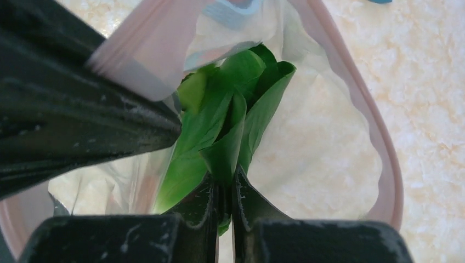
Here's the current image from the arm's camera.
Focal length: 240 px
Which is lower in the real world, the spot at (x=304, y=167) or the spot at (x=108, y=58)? The spot at (x=304, y=167)
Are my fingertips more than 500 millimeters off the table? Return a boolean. False
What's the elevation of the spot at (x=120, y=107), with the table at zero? About 308 millimeters
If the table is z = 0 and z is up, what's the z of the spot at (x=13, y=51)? About 322 millimeters
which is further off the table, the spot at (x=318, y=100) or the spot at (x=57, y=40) The spot at (x=57, y=40)
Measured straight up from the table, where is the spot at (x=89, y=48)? About 312 millimeters
